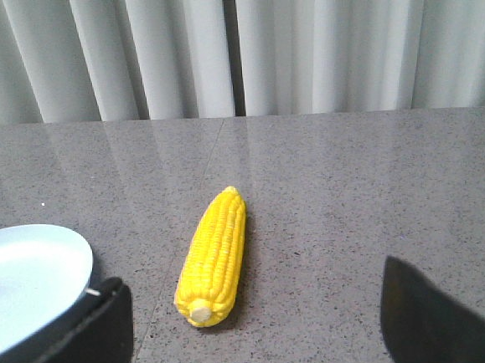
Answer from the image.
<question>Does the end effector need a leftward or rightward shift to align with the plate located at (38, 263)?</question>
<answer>Left</answer>
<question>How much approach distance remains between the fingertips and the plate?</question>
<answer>0.262 meters</answer>
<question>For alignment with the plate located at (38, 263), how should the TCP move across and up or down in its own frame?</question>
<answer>Left: 0.216 meters; down: 0.142 meters</answer>
